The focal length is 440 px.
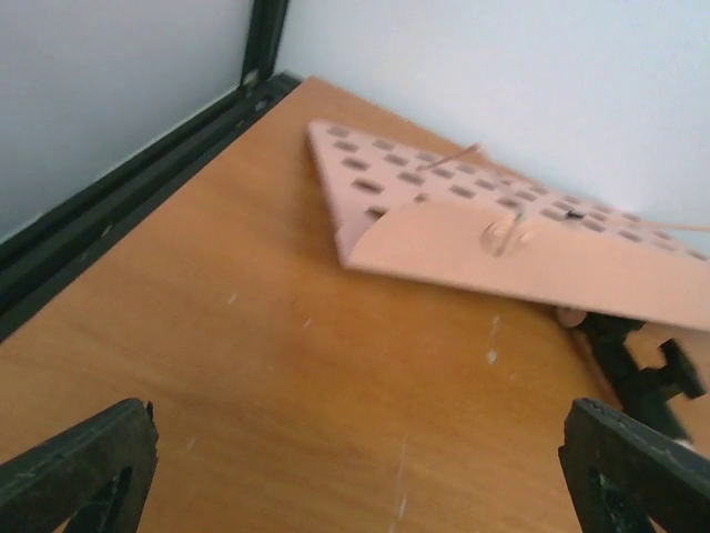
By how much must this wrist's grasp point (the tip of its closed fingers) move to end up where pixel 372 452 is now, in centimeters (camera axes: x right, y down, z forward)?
(0.8, 4.9, 10.3)

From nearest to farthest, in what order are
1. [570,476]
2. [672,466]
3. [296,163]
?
1. [672,466]
2. [570,476]
3. [296,163]

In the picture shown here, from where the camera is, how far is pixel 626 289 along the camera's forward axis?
23.6 centimetres

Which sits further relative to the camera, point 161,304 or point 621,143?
point 621,143

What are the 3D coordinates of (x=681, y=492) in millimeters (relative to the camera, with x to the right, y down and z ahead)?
(47, 32, 61)

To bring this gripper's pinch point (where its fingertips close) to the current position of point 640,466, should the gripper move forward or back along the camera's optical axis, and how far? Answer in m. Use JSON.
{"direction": "back", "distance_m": 0.026}

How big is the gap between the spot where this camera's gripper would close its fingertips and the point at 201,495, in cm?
10.2

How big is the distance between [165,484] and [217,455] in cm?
2.1

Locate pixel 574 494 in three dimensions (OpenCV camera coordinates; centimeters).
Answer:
(4.7, 4.8, 9.0)

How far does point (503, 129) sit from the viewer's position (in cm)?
47.1

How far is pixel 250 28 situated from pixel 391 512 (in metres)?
0.47

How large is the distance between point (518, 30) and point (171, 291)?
397 millimetres

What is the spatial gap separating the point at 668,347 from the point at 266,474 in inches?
9.13

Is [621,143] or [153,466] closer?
[153,466]

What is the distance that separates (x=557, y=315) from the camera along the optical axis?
31.7cm

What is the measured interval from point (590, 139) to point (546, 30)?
0.399 ft

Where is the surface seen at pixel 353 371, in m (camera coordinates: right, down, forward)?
(0.001, 0.053, 0.225)

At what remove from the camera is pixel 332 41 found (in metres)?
0.46

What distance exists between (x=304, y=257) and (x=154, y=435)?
0.594 feet

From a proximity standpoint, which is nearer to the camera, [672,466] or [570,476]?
[672,466]

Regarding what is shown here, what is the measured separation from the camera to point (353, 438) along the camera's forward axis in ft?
0.65

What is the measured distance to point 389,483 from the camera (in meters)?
0.19

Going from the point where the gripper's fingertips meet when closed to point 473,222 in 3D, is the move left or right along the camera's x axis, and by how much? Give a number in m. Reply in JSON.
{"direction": "right", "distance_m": 0.053}

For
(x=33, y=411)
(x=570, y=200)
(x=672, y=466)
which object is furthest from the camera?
(x=570, y=200)

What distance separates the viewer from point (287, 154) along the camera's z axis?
0.35 m

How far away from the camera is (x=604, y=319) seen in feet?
0.95

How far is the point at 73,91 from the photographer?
0.27 metres
